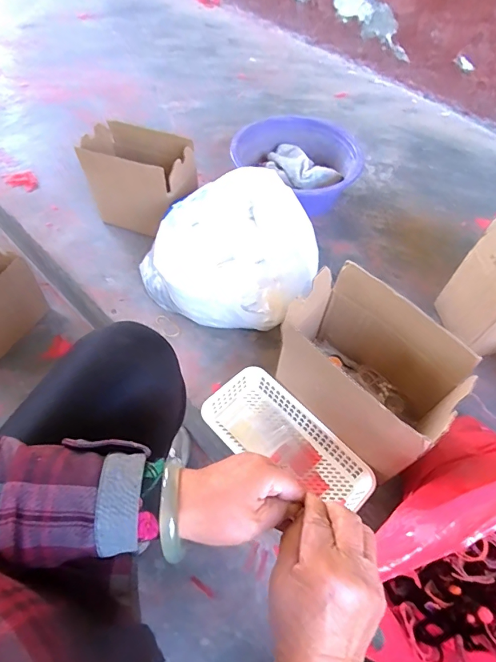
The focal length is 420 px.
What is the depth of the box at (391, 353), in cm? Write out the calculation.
Endpoints: (295, 300), (445, 431)
Real size ≈ 28.9 cm
Apparent size = √((445 − 295)² + (431 − 300)²) = 199 px
Distance from the camera = focal length × real size ÷ apparent size = 420 × 28.9 ÷ 199 = 61.0 cm
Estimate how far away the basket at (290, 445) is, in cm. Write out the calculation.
Endpoints: (220, 387), (356, 511)
Real size ≈ 28.7 cm
Apparent size = √((356 − 220)² + (511 − 387)²) = 184 px
Distance from the camera = focal length × real size ÷ apparent size = 420 × 28.7 ÷ 184 = 65.5 cm
